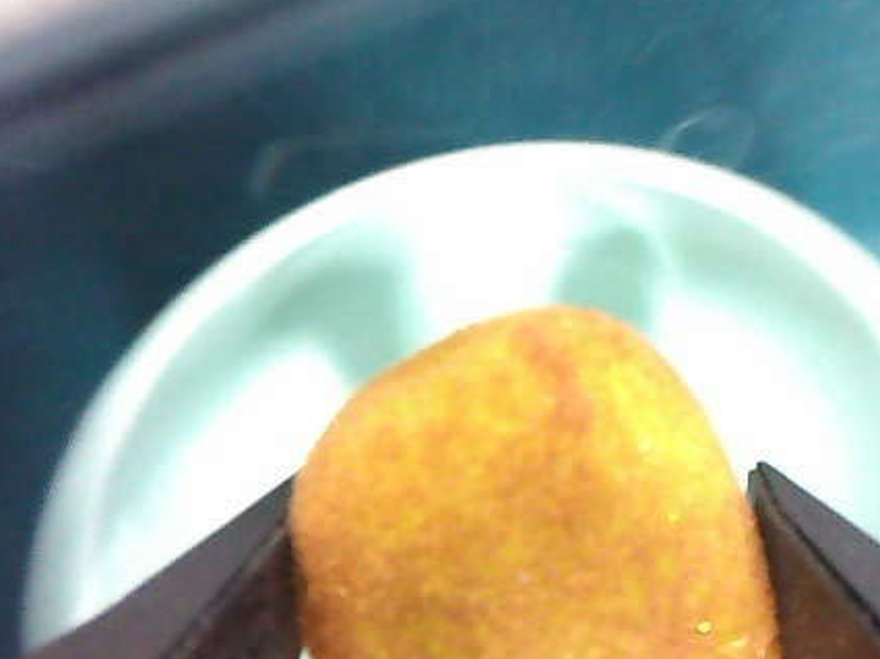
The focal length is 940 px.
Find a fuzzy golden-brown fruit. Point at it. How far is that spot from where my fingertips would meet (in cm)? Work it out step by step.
Where the fingertips would meet: pixel (545, 493), depth ≈ 12.3 cm
Fuzzy golden-brown fruit: pixel (529, 544), depth ≈ 10.2 cm
Ahead = object depth - fingertip depth = 10.2 - 12.3 = -2.1 cm
Right of the fingertips ≈ -0.2 cm
Down from the fingertips ≈ 0.0 cm
Total distance = sqrt(ahead^2 + right^2 + down^2) = sqrt((-2.1)^2 + (-0.2)^2 + 0.0^2) = 2.1 cm
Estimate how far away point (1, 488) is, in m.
0.165
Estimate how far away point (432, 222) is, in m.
0.169
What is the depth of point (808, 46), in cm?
17.4
